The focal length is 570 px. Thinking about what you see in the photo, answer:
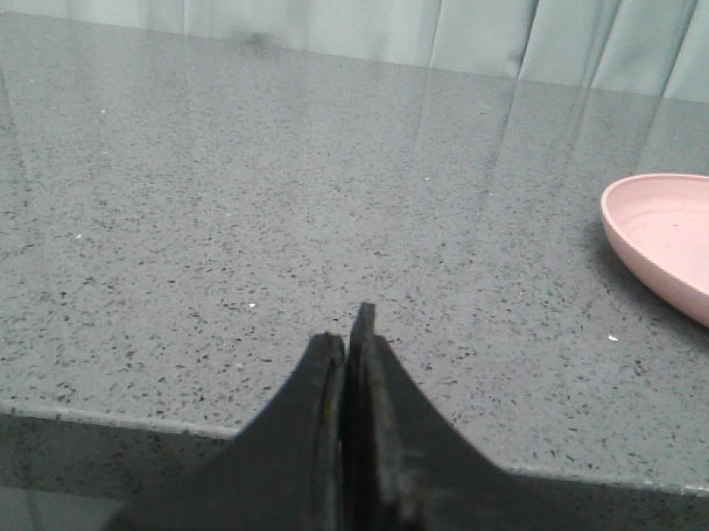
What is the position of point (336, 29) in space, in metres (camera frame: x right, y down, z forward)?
(-0.023, -0.300, 0.718)

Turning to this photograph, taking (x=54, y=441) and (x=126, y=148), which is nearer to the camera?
(x=54, y=441)

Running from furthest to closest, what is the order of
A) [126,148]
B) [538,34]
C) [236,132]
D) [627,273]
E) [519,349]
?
[538,34] > [236,132] > [126,148] > [627,273] > [519,349]

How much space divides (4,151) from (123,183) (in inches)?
3.48

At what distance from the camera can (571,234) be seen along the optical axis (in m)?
0.344

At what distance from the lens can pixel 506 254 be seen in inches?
12.32

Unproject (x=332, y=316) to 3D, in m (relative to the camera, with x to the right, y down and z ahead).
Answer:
(-0.009, 0.022, 0.246)

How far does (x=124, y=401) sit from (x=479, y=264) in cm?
18.3

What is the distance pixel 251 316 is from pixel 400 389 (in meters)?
0.155

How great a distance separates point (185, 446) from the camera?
0.615 ft

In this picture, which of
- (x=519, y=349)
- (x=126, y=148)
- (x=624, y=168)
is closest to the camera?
(x=519, y=349)

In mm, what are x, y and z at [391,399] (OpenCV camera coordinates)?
(6, 21, 89)

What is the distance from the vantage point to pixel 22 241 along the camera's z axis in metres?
0.270

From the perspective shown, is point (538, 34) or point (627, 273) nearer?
point (627, 273)

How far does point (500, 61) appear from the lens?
728mm

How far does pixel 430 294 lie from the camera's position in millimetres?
270

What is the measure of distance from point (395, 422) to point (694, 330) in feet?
0.788

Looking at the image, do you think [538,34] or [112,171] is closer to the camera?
[112,171]

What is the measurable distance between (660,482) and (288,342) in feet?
0.449

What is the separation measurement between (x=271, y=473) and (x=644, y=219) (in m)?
0.352

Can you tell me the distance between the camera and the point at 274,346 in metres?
0.225

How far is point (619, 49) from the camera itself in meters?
0.715

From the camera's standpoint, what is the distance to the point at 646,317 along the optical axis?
274mm
